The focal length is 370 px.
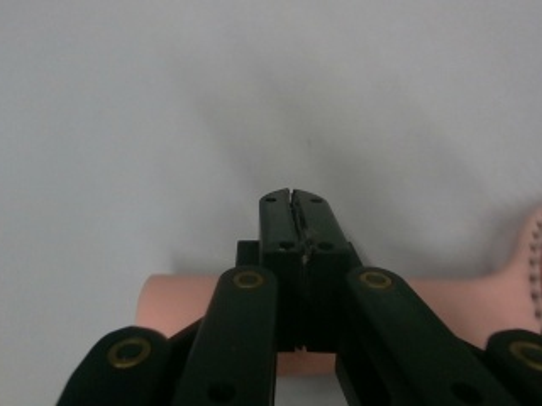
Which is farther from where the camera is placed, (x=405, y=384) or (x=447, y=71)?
(x=447, y=71)

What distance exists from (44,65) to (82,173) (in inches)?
1.98

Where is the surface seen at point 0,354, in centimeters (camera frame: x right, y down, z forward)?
(-8.6, 4.8, 11.2)

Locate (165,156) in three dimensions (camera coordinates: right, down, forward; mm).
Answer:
(-38, -17, 132)

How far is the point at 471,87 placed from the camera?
14.4 centimetres

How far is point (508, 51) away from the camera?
5.87 inches

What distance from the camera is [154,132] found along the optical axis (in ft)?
0.440

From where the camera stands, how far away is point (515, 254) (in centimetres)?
12.4

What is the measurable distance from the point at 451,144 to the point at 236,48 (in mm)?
89

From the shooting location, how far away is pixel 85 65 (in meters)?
0.141

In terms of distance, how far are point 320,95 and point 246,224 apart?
57 millimetres

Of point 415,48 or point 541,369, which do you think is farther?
point 415,48

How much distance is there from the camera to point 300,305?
0.074 m

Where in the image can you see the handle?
(175,308)

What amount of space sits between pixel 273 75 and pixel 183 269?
0.080 metres

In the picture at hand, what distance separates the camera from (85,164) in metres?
0.130

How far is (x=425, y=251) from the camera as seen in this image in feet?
0.414

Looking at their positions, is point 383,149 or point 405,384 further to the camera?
point 383,149
